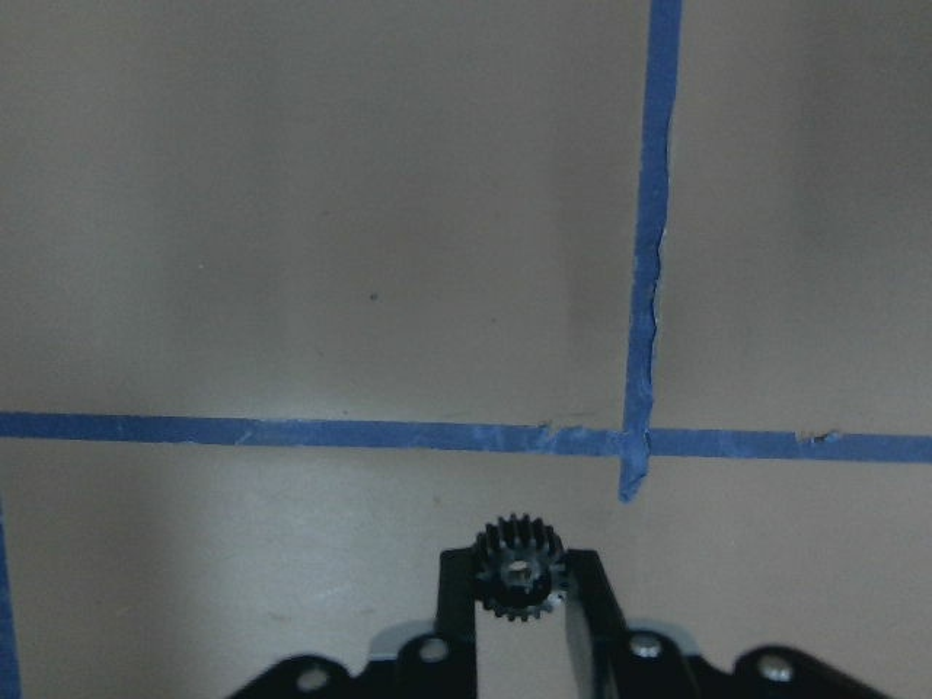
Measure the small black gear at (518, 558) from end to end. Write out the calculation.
Physical size: about 2.3 cm
Edges: (516, 514), (523, 619)
Apparent size = sqrt((523 - 516)^2 + (619 - 514)^2) = 105 px
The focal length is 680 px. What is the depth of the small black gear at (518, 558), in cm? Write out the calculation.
Distance from the camera = focal length * physical size / apparent size = 680 * 2.3 / 105 = 14.9 cm
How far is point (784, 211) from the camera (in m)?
0.224
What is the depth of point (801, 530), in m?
0.243
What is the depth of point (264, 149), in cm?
22.9
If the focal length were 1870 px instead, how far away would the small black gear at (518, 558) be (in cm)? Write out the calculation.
Distance from the camera = focal length * physical size / apparent size = 1870 * 2.3 / 105 = 41.0 cm
